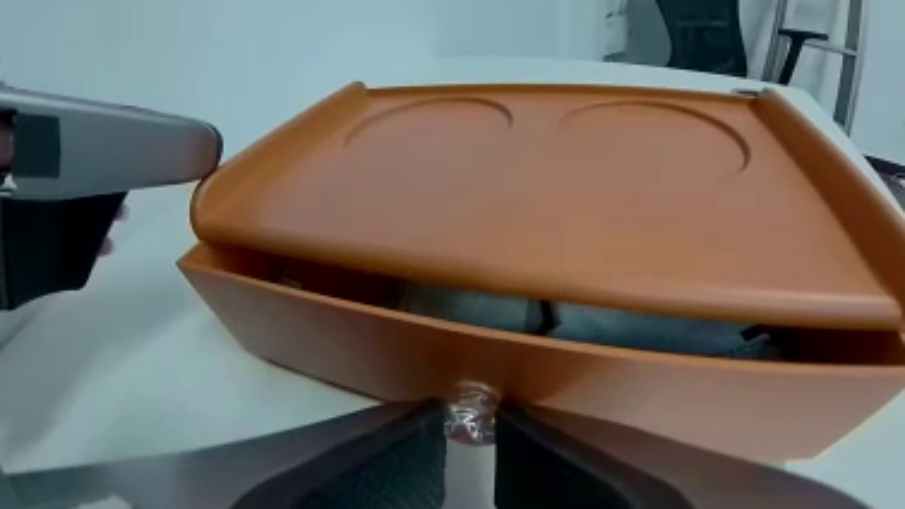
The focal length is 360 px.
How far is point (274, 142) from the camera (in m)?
0.159
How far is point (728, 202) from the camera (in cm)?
11.0
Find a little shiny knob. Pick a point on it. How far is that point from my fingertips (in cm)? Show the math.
Where the fingertips would meet: pixel (459, 393), depth ≈ 10.7 cm
Little shiny knob: pixel (471, 411), depth ≈ 10.4 cm
Ahead = object depth - fingertip depth = 10.4 - 10.7 = -0.3 cm
Right of the fingertips ≈ 0.4 cm
Down from the fingertips ≈ 0.5 cm
Total distance = √(ahead² + right² + down²) = √((-0.3)² + 0.4² + 0.5²) = 0.7 cm
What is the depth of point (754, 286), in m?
0.088
